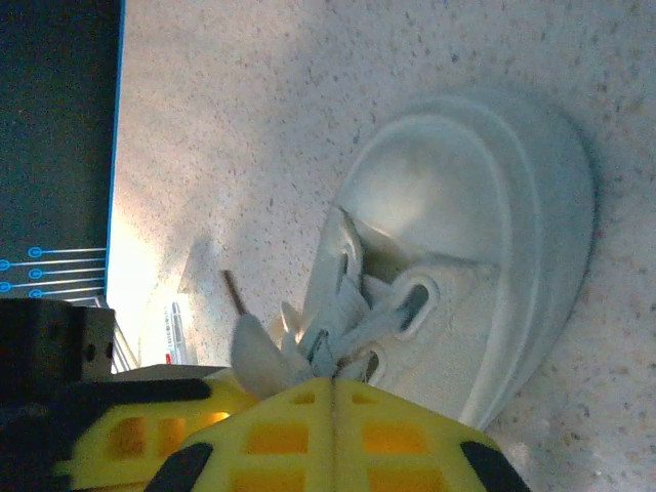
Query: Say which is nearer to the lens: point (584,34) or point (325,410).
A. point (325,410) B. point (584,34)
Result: A
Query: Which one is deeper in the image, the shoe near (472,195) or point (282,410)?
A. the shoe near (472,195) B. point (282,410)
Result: A
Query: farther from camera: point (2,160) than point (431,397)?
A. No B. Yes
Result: B
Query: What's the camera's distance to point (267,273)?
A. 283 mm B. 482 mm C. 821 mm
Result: A
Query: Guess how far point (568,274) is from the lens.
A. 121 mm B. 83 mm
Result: A
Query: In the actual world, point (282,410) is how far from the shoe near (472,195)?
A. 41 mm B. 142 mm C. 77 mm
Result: C
